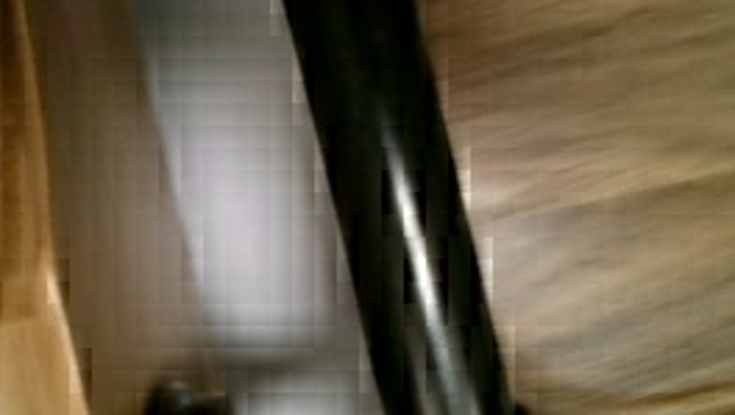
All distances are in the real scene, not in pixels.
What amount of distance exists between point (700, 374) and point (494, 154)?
73 millimetres

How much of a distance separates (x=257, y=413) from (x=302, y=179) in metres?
0.062

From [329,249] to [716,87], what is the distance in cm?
10.2

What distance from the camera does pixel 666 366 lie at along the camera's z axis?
218 mm

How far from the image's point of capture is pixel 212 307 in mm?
225

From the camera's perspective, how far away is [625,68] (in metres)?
0.212

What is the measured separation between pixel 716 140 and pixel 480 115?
0.185 ft

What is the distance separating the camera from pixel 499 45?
21.1 cm

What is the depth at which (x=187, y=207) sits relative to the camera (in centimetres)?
22.2

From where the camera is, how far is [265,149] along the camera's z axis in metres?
0.220

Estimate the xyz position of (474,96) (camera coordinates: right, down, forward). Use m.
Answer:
(0.026, -0.027, 0.211)

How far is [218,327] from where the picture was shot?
22.5 cm

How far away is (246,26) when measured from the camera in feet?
0.708

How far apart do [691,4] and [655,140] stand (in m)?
0.034

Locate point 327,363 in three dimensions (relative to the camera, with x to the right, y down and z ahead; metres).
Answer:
(-0.011, 0.040, 0.225)

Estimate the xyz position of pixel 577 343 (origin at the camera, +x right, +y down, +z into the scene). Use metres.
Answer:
(0.051, 0.033, 0.217)

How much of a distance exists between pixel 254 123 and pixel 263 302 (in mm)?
47

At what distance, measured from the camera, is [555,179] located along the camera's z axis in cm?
21.3
